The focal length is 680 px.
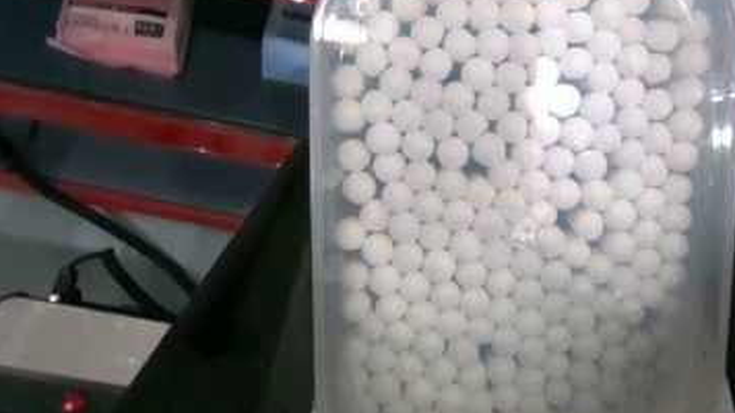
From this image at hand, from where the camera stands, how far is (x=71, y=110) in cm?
73.5

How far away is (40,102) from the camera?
0.728 meters

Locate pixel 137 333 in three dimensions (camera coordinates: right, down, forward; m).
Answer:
(-0.328, 0.182, 1.034)

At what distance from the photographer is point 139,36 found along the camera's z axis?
2.281 ft

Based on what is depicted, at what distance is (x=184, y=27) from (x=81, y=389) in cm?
50.5

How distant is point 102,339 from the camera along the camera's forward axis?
1.034m

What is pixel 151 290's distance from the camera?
1294mm

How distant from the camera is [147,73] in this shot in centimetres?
71.7

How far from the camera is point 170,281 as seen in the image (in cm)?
129.3

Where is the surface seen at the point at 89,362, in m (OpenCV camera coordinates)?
(-0.382, 0.216, 1.008)

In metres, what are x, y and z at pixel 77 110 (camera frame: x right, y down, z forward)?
(-0.295, -0.098, 0.734)

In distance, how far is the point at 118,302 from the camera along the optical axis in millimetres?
1288

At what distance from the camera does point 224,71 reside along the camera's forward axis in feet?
2.373
